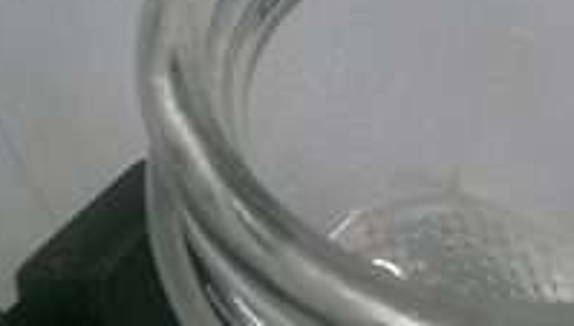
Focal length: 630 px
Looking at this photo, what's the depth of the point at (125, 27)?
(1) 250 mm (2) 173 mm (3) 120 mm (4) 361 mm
(1) 250 mm
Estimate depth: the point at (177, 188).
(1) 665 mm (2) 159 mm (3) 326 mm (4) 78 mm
(4) 78 mm
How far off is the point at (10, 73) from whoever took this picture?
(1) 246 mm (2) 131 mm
(1) 246 mm
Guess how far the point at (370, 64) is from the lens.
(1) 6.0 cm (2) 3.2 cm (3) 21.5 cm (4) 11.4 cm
(3) 21.5 cm
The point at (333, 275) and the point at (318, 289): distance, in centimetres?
0.2 cm
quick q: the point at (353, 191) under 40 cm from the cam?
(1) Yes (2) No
(1) Yes
